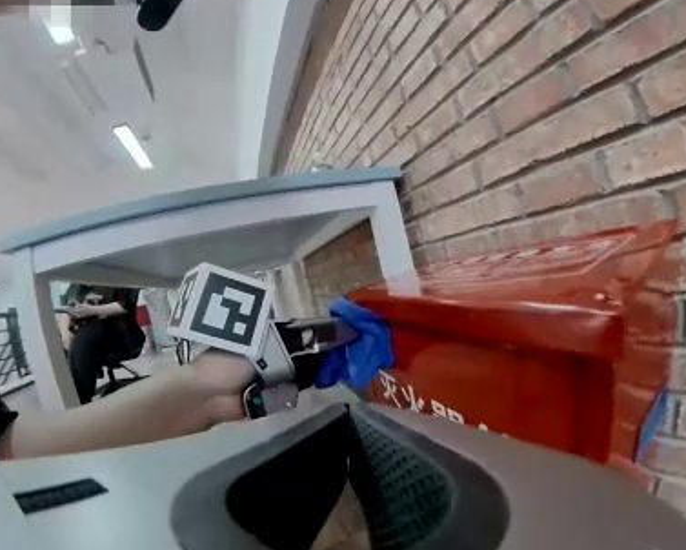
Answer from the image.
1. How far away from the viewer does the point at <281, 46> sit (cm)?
The point at <281, 46> sits about 83.8 cm away.
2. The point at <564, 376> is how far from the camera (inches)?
Looks like 4.6 in.
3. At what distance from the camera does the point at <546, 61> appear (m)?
Roughly 0.241 m.
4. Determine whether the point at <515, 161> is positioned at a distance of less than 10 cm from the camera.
No.
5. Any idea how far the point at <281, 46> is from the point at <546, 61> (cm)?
roughly 97.0 cm
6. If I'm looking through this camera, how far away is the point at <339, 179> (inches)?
About 20.4 in.
